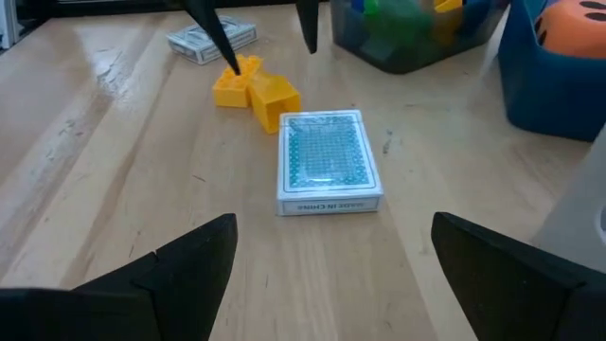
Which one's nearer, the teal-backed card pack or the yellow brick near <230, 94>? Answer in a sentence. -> Of the teal-backed card pack and the yellow brick near <230, 94>, the lower depth value goes to the teal-backed card pack.
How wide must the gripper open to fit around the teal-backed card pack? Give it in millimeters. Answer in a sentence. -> From the image, the width of the teal-backed card pack is estimated at 64 millimetres.
